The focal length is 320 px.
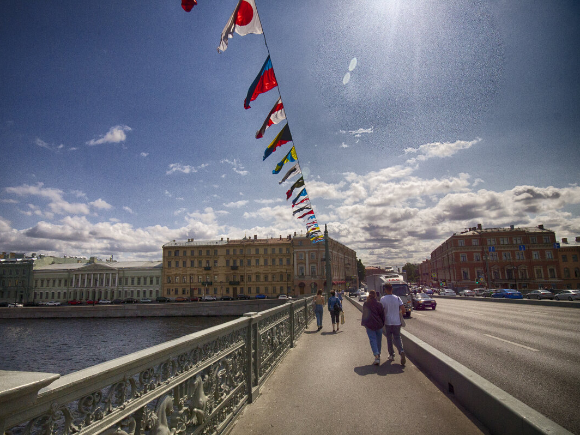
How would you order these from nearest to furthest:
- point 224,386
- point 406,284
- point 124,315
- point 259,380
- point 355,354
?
point 224,386
point 259,380
point 355,354
point 406,284
point 124,315

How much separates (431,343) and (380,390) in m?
5.51

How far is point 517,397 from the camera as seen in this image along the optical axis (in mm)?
4934

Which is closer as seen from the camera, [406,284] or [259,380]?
[259,380]

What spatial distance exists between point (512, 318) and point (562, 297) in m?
24.5

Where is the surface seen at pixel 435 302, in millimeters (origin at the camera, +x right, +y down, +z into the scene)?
(11033, 6517, 24585)

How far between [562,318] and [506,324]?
3940 millimetres

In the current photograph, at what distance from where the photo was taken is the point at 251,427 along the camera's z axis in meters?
3.91

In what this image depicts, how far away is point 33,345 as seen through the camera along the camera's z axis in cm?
2874

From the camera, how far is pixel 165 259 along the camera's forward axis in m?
70.4

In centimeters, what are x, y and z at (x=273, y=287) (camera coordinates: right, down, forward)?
(-361, 1495, 6806)

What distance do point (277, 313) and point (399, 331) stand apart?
2.73 m

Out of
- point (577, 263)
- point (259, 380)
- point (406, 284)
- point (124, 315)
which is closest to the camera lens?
point (259, 380)

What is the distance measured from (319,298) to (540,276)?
70364mm

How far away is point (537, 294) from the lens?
38511 mm

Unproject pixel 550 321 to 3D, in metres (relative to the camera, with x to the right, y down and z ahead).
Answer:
(11.24, 4.52, 14.01)

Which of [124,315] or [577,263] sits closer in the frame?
[124,315]

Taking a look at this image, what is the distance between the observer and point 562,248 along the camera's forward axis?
64.0 m

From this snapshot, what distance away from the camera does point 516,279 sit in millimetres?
64266

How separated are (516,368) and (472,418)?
3.46 meters

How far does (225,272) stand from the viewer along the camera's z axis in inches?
2730

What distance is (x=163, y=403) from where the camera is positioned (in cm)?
252
